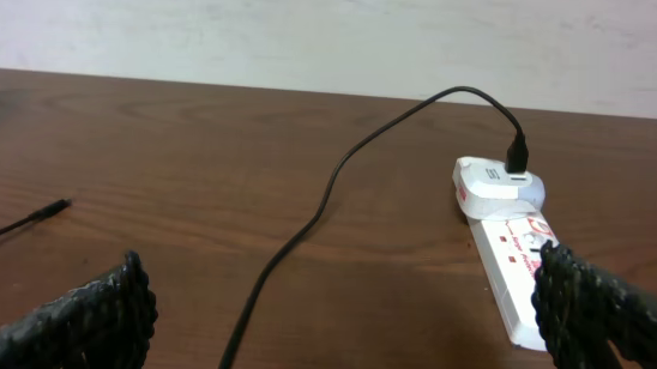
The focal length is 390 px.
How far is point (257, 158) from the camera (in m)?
0.447
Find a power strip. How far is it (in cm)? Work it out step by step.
Pixel: (500, 197)
Opposite edges: (483, 261), (553, 235)
Apparent size = √((553 − 483)² + (261 − 235)²) = 75 px
Physical size ≈ 6.2 cm
Distance from the camera = focal length × physical size / apparent size = 390 × 6.2 / 75 = 32.2 cm
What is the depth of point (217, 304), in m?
0.280
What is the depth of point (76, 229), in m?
0.339
